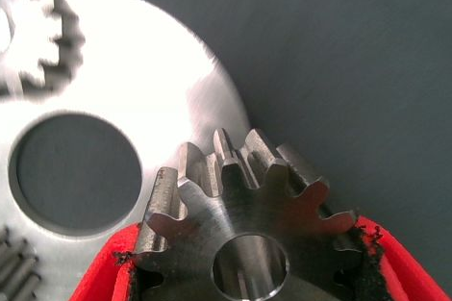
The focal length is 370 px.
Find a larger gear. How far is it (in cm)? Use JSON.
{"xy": [227, 216], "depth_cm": 7.4}
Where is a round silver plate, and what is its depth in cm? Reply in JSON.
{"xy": [147, 78], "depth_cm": 13.9}
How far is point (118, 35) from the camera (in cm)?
13.6
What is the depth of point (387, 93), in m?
0.157
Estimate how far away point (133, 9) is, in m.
0.136
